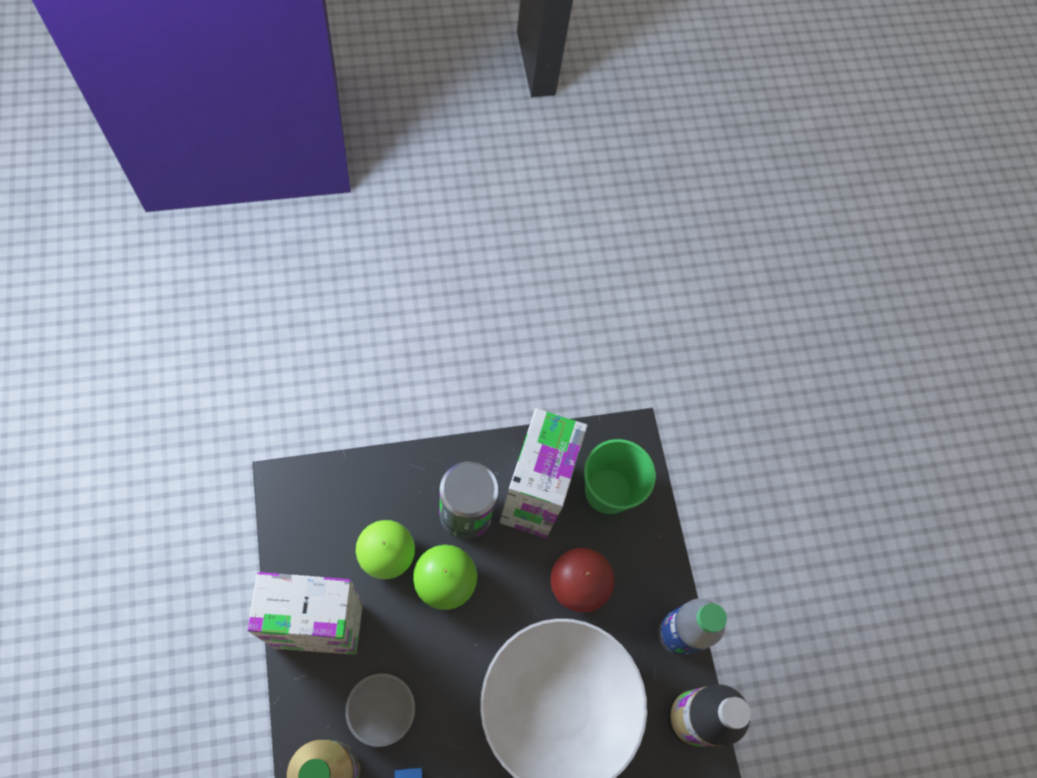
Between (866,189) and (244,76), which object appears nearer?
(244,76)

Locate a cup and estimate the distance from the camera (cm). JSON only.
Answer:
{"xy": [618, 476], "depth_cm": 118.1}

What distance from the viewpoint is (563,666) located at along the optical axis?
3.566ft

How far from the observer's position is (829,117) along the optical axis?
7.692 feet

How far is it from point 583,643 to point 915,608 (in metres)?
1.11

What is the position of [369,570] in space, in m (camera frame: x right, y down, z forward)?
(-0.175, 0.214, 1.071)

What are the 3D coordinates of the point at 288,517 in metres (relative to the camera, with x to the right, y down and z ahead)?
(-0.285, 0.159, 1.130)

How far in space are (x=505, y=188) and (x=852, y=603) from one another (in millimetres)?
1208

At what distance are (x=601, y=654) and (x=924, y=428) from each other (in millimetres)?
1278

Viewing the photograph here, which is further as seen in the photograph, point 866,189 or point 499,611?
point 866,189

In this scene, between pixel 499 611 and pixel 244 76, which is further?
pixel 244 76

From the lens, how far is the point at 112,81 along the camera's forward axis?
1.68 m

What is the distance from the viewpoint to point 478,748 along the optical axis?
1.05m

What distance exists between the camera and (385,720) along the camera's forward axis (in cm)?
104.9

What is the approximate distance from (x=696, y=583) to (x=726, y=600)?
6.8cm

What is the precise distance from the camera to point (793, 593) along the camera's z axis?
1878 mm

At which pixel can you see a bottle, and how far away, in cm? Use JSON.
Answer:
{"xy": [692, 627], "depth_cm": 100.3}

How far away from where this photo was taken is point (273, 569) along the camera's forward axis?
3.625 feet

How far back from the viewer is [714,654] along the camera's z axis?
1818 mm
